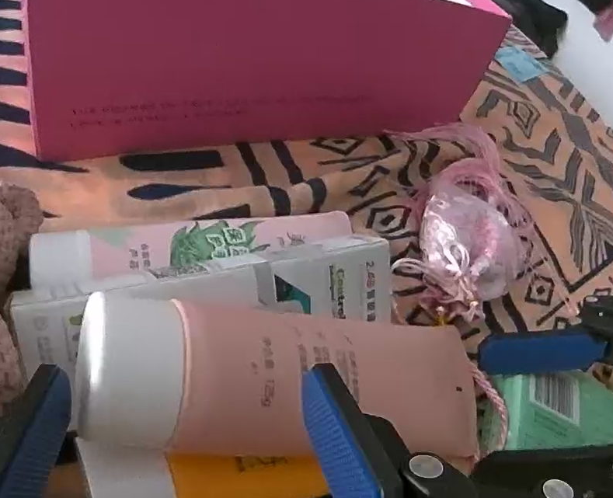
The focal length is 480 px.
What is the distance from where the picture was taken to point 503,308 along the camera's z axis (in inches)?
10.31

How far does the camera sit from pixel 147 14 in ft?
0.579

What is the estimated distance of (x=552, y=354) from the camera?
0.190 m

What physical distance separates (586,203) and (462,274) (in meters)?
0.243

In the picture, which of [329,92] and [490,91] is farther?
[490,91]

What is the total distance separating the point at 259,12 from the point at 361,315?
14.0 centimetres

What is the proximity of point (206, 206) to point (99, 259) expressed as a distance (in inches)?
2.79

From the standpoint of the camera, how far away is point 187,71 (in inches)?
8.27

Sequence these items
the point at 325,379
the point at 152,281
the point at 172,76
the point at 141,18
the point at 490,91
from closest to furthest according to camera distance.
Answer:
the point at 325,379, the point at 152,281, the point at 141,18, the point at 172,76, the point at 490,91

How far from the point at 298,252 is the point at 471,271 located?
0.349 feet

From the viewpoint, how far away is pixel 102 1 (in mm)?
162

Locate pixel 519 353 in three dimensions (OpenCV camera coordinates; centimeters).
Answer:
(9.7, 4.5, 19.5)

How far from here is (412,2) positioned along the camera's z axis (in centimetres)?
23.2

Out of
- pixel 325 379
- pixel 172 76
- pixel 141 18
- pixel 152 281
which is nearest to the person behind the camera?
pixel 325 379

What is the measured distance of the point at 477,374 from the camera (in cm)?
21.2

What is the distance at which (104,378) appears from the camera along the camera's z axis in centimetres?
10.7

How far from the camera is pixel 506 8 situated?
144.4 centimetres

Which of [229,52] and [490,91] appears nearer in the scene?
[229,52]

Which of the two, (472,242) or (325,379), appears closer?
(325,379)

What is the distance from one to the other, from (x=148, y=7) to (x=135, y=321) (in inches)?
5.29

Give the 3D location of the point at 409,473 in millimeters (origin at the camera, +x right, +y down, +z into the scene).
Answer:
(21, 41, 81)

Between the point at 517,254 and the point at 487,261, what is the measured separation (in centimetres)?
3.5

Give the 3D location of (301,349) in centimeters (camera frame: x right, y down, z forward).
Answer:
(-0.1, 3.0, 14.4)
